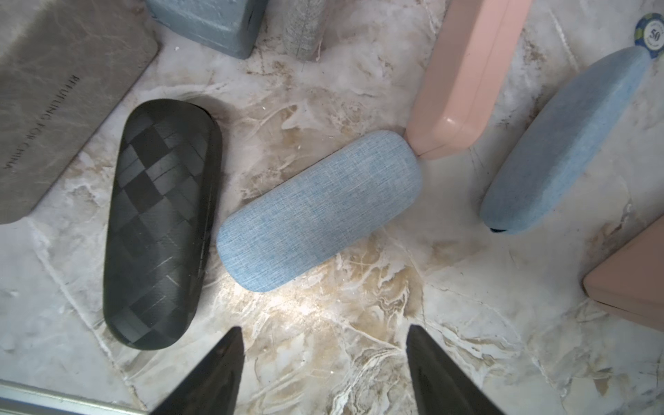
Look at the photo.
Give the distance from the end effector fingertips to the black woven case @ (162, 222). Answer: About 4.9 in
